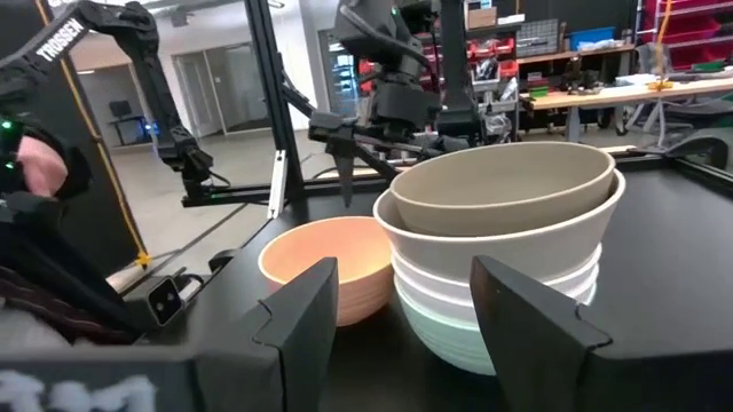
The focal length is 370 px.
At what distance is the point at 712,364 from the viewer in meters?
0.039

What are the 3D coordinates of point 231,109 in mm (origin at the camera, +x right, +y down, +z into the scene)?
(-1580, -1126, 4262)

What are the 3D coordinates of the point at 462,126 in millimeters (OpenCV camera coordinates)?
(178, -150, 691)

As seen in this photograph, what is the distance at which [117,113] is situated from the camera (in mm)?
3868

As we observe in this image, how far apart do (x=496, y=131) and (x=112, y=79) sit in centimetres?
397.0

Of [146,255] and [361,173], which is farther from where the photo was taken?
[146,255]

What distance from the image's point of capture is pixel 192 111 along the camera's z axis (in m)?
4.163

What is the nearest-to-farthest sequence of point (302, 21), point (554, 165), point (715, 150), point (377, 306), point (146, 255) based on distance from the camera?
1. point (554, 165)
2. point (377, 306)
3. point (715, 150)
4. point (146, 255)
5. point (302, 21)

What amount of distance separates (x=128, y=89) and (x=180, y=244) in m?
2.572

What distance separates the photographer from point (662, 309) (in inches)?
13.09

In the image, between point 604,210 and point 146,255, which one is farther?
point 146,255

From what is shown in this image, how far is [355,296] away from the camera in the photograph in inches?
12.50

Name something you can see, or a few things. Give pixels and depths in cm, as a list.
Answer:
- white bowl [503, 247]: 19.8 cm
- mint green bowl [441, 326]: 22.9 cm
- olive-grey bowl [503, 188]: 29.9 cm

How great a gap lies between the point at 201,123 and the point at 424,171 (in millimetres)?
4508

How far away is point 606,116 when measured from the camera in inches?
112.40

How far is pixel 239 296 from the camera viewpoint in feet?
1.445

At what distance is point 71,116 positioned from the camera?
5.629 feet

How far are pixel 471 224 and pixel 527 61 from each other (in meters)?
2.317
